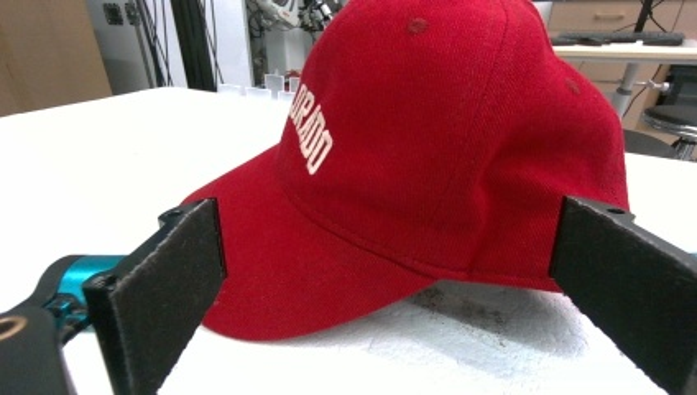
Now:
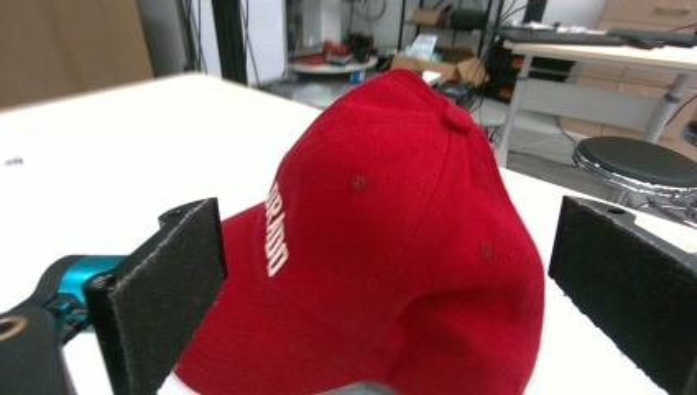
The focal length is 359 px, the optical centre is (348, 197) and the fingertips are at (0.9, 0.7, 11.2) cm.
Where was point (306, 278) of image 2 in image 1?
[361, 156]
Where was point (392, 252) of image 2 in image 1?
[473, 83]
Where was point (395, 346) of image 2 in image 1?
[479, 218]
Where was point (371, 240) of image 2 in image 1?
[445, 74]
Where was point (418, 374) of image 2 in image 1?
[508, 252]
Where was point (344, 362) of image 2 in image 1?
[415, 259]
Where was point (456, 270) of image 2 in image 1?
[547, 104]
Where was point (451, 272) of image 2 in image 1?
[541, 107]
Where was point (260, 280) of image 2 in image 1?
[297, 187]
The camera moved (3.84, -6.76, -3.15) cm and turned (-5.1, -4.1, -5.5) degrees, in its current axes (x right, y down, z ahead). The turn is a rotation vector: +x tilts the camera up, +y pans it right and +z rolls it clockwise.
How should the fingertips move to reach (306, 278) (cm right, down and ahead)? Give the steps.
Same point in image 1: (361, 156)
Lens distortion: small
With the camera's turn undone = (361, 156) rotated by (5.1, 4.1, 5.5) degrees = (393, 126)
Shift in y = 126 - 278 = -152 px
Pixels from centre = 126 - 197 = -71 px
Depth = (focal length · move down - pixels from centre · move ahead) / shift = (359 · (-6.76) - (-71) · (-3.15)) / (-152) = (-2426.84 - 223.65) / (-152) = -2650.49 / (-152) = 17.4 cm
Right of the camera = (x - centre x) · depth / focal length = (306 - 348) · 17.4 / 359 = -2.0 cm
Down from the camera = (y - centre y) · depth / focal length = (278 - 197) · 17.4 / 359 = 3.9 cm
Offset = (right, down, depth) - fingertips = (-2.0, 3.9, 17.4) - (0.9, 0.7, 11.2) = (-2.9, 3.2, 6.2) cm
Between the fingers? no
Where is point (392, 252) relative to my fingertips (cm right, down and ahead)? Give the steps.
Same point in image 1: (473, 83)
Lens distortion: small
With the camera's turn undone = (473, 83) rotated by (5.1, 4.1, 5.5) degrees = (520, 57)
Shift in y = 57 - 252 = -195 px
Pixels from centre = 57 - 197 = -140 px
Depth = (focal length · move down - pixels from centre · move ahead) / shift = (359 · (-6.76) - (-140) · (-3.15)) / (-195) = (-2426.84 - 441) / (-195) = -2867.84 / (-195) = 14.7 cm
Right of the camera = (x - centre x) · depth / focal length = (392 - 348) · 14.7 / 359 = 1.8 cm
Down from the camera = (y - centre y) · depth / focal length = (252 - 197) · 14.7 / 359 = 2.3 cm
Offset = (right, down, depth) - fingertips = (1.8, 2.3, 14.7) - (0.9, 0.7, 11.2) = (0.9, 1.6, 3.5) cm
Between the fingers? no
